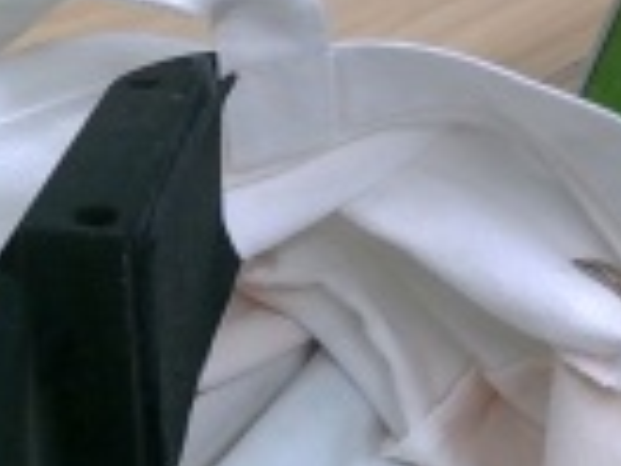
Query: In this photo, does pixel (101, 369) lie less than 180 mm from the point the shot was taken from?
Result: Yes.
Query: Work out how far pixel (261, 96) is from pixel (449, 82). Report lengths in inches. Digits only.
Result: 1.5
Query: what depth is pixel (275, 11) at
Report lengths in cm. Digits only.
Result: 19.5
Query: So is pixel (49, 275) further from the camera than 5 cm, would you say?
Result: Yes.
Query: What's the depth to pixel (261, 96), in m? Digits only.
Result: 0.208
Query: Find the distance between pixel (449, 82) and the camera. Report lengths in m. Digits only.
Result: 0.206
